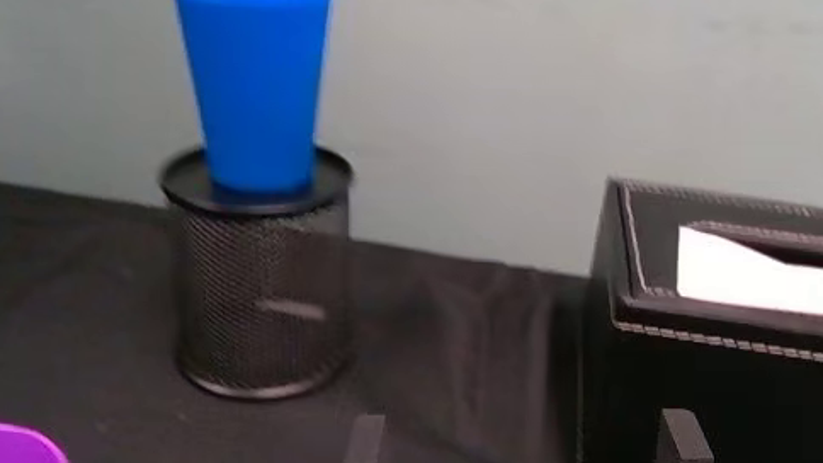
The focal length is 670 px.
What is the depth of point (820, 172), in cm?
70.4
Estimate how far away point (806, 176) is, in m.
0.706
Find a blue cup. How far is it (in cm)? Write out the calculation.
Position in the image: (255, 34)
Edges: (193, 84), (319, 89)
Size in pixels = √((319 - 193)² + (89 - 84)²) = 126 px
True size ≈ 5.0 cm
Distance from the camera = focal length × true size / size in pixels = 670 × 5.0 / 126 = 26.6 cm
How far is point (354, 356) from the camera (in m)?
0.345
